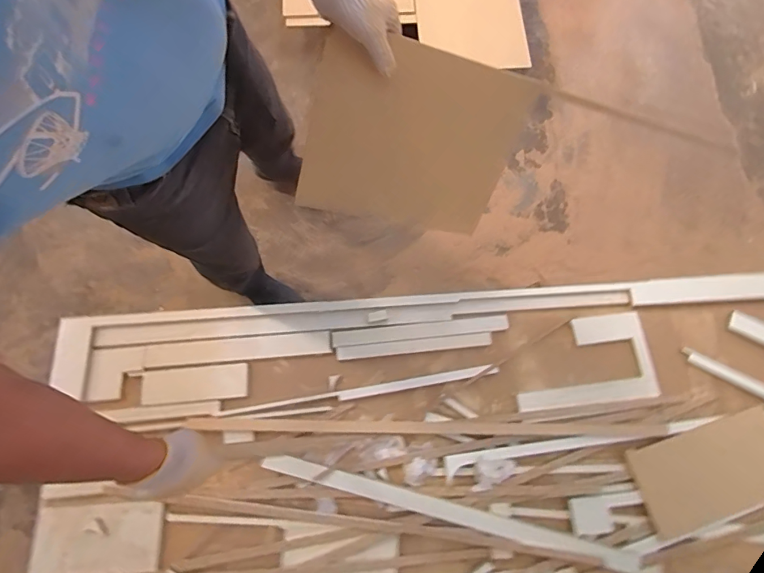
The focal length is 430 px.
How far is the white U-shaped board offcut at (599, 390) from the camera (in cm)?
116.7
